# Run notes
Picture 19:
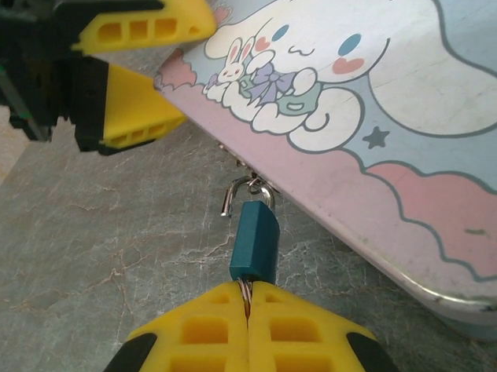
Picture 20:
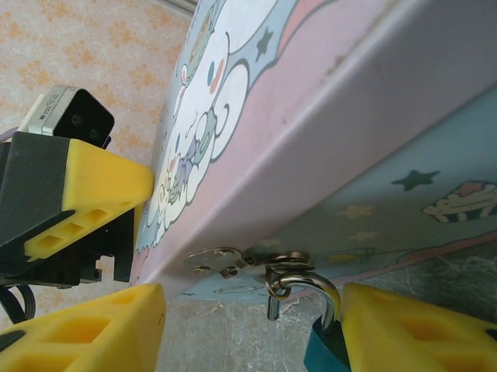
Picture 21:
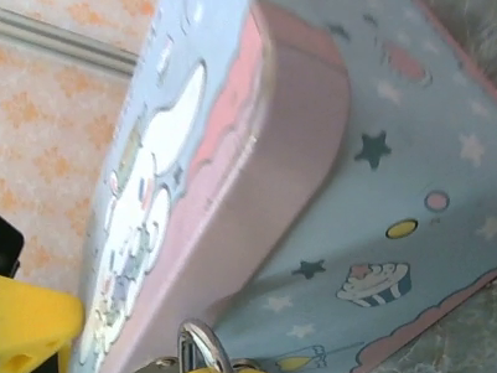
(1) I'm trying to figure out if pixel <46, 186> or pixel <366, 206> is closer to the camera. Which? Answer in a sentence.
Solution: Pixel <366, 206> sits closer.
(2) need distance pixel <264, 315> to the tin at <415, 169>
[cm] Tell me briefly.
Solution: Roughly 4.5 cm in a straight line.
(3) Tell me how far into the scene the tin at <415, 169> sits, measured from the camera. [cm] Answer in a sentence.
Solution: I'd estimate 8.6 cm.
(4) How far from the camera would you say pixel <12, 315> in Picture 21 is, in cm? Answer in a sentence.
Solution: I'd say 17.5 cm.
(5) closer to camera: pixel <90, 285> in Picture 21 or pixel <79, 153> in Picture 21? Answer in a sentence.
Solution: Pixel <90, 285> in Picture 21 is closest.
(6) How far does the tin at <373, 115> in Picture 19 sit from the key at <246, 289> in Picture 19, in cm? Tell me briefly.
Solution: ~5.6 cm
